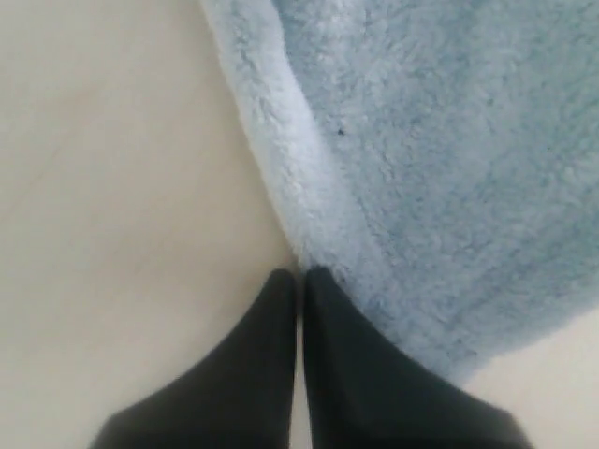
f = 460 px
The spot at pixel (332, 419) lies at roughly 0.061m from the camera.
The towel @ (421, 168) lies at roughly 0.118m from the camera.
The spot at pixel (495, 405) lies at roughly 0.151m from the camera.
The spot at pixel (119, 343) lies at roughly 0.113m from the camera.
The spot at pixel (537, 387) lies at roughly 0.155m from the camera.
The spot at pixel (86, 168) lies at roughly 0.103m from the camera.
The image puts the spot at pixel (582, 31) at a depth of 0.112m.
